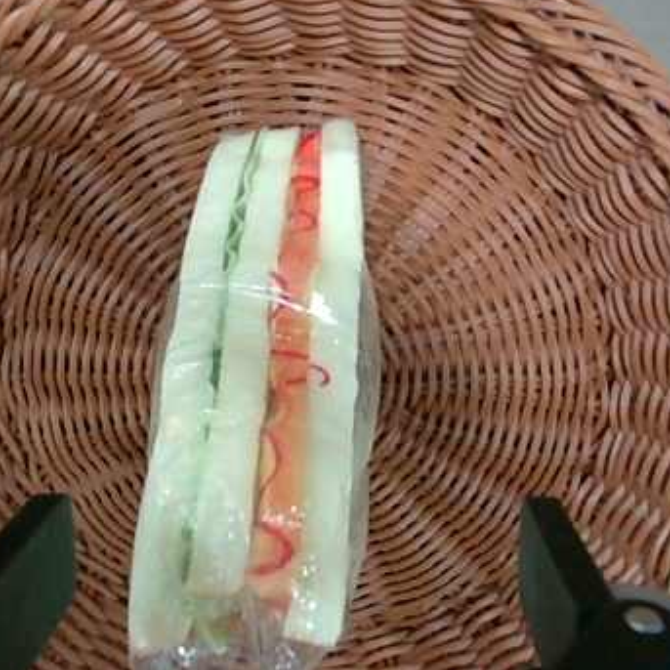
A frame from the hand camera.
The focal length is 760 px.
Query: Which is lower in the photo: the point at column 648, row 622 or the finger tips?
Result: The point at column 648, row 622.
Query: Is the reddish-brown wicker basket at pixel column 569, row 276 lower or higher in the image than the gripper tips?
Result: Higher.
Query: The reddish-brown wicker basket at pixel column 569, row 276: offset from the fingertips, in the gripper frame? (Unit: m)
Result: 0.086m right, 0.032m up, 0.105m forward.
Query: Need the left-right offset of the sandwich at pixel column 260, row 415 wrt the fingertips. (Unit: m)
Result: 0.011m left.
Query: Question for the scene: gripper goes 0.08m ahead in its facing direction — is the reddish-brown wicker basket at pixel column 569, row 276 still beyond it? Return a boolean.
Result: True
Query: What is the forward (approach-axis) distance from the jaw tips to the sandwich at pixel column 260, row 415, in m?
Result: Roughly 0.018m.
